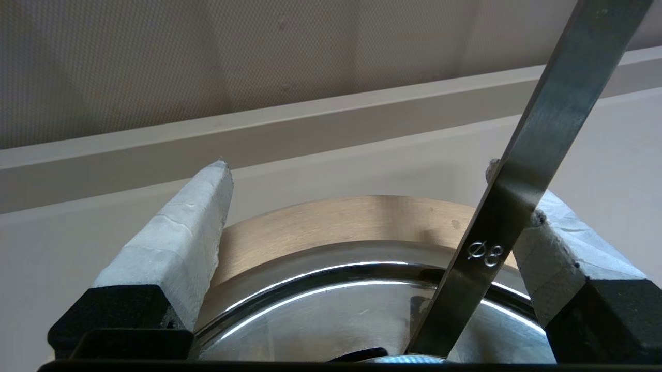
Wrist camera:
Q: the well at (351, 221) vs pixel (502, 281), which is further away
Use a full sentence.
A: For the well at (351, 221) versus pixel (502, 281), the deeper object is the well at (351, 221).
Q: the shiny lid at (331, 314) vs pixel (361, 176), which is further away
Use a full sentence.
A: For the shiny lid at (331, 314) versus pixel (361, 176), the deeper object is pixel (361, 176).
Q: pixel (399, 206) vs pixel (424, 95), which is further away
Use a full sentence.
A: For pixel (399, 206) versus pixel (424, 95), the deeper object is pixel (424, 95).
